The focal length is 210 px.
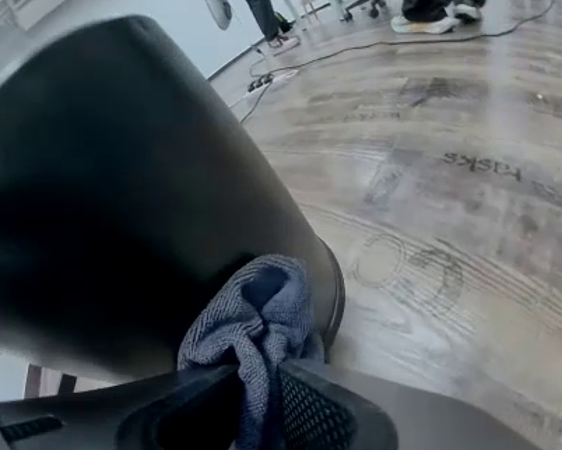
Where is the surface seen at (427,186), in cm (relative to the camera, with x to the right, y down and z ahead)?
(17.6, -5.0, 23.4)

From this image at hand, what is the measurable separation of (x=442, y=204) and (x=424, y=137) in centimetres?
13.2

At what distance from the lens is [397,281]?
7.44 inches

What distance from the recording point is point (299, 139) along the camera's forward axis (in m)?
0.448

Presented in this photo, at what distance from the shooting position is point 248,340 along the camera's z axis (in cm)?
8.8

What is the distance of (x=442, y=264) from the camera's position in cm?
17.6

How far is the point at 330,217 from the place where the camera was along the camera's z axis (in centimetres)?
27.9

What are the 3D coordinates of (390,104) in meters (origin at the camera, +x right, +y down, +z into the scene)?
(0.212, -0.237, 0.372)

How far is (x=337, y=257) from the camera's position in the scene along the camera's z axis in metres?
0.238

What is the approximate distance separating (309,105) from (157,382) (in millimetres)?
619

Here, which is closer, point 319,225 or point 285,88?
point 319,225

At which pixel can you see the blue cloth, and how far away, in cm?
[260, 316], 10.0 cm

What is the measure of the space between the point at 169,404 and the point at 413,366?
0.182m

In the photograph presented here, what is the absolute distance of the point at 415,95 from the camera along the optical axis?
0.353 m

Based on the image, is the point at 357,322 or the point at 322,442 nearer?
the point at 322,442

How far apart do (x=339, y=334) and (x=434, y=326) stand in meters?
0.086

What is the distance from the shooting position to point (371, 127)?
0.354 m
